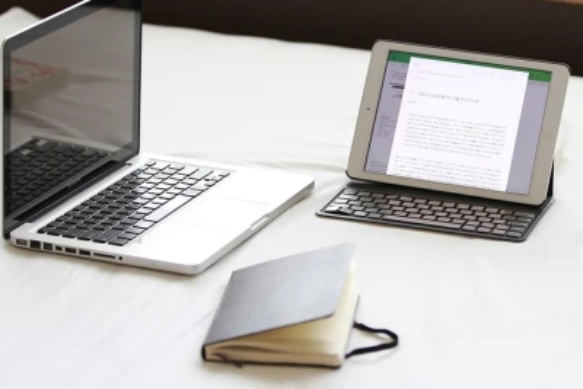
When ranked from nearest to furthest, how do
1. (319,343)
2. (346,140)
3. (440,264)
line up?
(319,343)
(440,264)
(346,140)

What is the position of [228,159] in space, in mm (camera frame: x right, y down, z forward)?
(-93, -52, 1893)

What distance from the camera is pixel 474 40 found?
2.52 meters

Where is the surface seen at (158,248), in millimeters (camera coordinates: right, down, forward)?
(-164, 67, 1582)

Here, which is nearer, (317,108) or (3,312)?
(3,312)

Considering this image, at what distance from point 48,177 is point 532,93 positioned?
2.20ft

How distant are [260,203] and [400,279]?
27 cm

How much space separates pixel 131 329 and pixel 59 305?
4.3 inches

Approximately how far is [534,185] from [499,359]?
1.38ft

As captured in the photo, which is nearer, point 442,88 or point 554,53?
point 442,88

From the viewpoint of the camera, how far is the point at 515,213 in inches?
67.3

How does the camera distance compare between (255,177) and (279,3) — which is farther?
(279,3)

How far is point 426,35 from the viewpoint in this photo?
257 centimetres

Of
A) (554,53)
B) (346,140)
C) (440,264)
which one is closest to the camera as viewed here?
(440,264)

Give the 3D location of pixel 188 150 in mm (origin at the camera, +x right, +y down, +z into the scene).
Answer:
(-154, -66, 1930)

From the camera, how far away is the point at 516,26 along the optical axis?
2485mm

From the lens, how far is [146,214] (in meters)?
1.68

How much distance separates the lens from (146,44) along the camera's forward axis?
2.39 metres

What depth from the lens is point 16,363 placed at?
4.44 ft

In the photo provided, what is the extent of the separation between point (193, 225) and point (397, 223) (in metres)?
0.27

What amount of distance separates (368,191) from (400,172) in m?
0.05

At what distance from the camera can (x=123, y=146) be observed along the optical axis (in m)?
1.84

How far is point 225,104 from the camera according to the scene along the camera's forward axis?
212 cm
